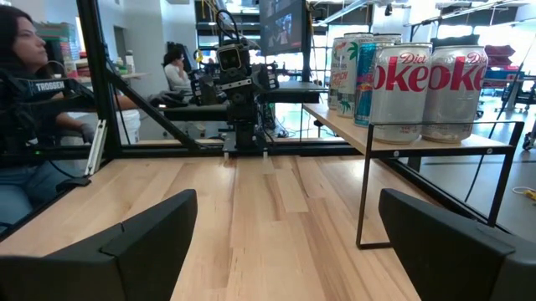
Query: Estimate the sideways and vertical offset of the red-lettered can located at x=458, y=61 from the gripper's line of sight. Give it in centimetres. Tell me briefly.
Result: Move the gripper 23.4 cm right and 4.3 cm up.
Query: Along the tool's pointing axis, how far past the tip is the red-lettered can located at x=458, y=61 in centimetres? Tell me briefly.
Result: 26.5 cm more.
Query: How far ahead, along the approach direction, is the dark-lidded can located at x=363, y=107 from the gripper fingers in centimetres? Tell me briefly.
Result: Roughly 36.4 cm ahead of the tips.
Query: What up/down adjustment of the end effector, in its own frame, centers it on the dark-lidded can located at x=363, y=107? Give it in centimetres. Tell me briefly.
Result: The gripper should go 3.6 cm down.
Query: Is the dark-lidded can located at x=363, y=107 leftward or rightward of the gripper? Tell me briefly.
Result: For the dark-lidded can located at x=363, y=107, it's right.
